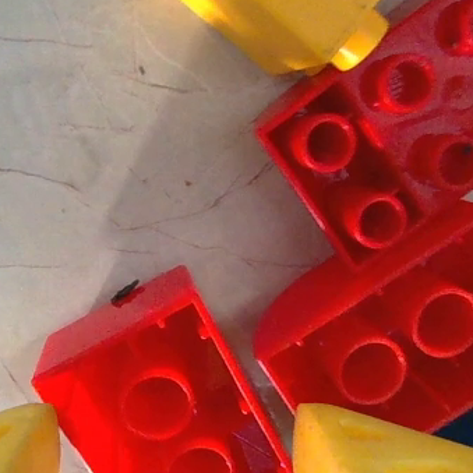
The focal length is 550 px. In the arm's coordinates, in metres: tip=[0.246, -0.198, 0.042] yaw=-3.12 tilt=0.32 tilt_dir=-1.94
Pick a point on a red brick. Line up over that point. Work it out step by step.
Red brick: at (180, 427)
Spot straight below the gripper: (173, 421)
Gap right in the picture ≈ 0.001 m
Gap up in the picture ≈ -0.001 m
Picture right, in the arm's axes = (cos(yaw), sin(yaw)) = (cos(-3.12), sin(-3.12)) = (-1.000, -0.022)
Picture up, in the arm's axes = (-sin(yaw), cos(yaw)) = (0.022, -1.000)
Move = gap right × picture right + gap up × picture up = 0.001 × (-1.000, -0.022) + (-0.001) × (0.022, -1.000) = (-0.001, 0.001) m
Target = tip + move = (0.246, -0.198) + (-0.001, 0.001) = (0.245, -0.197) m
Length of the move = √((-0.001)² + 0.001²) = 0.001 m
Lined up before moving (within 0.02 m)? 0.001 < 0.02, so yes
